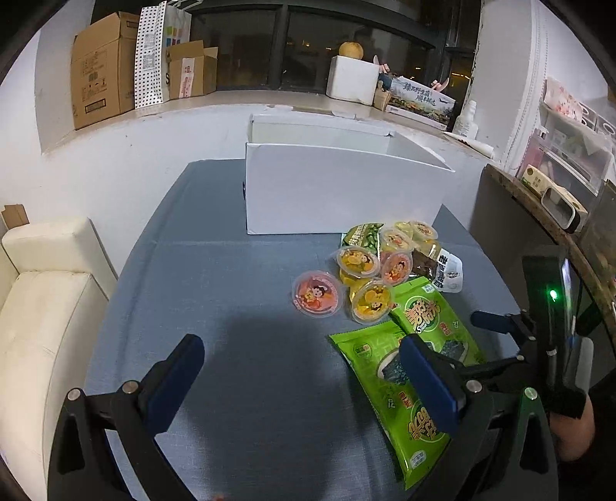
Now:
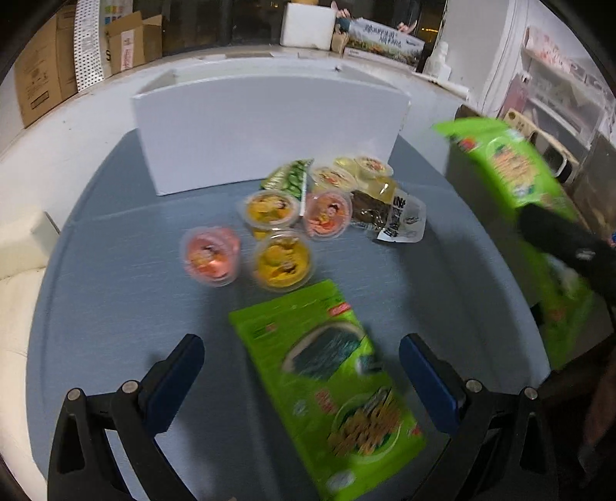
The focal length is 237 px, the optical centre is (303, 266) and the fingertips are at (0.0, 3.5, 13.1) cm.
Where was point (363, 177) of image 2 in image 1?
[416, 239]
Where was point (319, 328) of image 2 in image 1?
[397, 349]
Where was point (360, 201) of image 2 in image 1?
[417, 258]
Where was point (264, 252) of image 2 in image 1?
[363, 294]
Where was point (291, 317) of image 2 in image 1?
[378, 342]
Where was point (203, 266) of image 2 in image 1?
[311, 300]
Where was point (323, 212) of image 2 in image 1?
[394, 267]
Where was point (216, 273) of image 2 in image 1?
[320, 307]
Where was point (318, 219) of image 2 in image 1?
[391, 272]
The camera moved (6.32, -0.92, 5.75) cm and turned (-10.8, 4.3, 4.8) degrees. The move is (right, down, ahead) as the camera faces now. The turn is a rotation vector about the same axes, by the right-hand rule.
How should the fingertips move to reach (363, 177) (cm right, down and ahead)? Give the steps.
In image 1: (416, 239)
Lens distortion: too large to triangulate
Estimated depth ≈ 23.7 cm
Right of the camera ≈ 6.4 cm
Down from the camera ≈ -9.6 cm
From the fingertips = (right, down, depth) − fingertips = (6.4, -9.6, 23.7) − (0.0, 3.5, 13.1) = (6.4, -13.1, 10.6) cm
Between the fingers? no
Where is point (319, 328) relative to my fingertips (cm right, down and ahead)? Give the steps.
In image 1: (397, 349)
Lens distortion: too large to triangulate
Estimated depth ≈ 14.5 cm
Right of the camera = (x − centre x) × depth / focal length = (319 − 303) × 14.5 / 237 = 1.0 cm
Down from the camera = (y − centre y) × depth / focal length = (328 − 266) × 14.5 / 237 = 3.8 cm
From the fingertips = (right, down, depth) − fingertips = (1.0, 3.8, 14.5) − (0.0, 3.5, 13.1) = (1.0, 0.3, 1.4) cm
Between the fingers? maybe
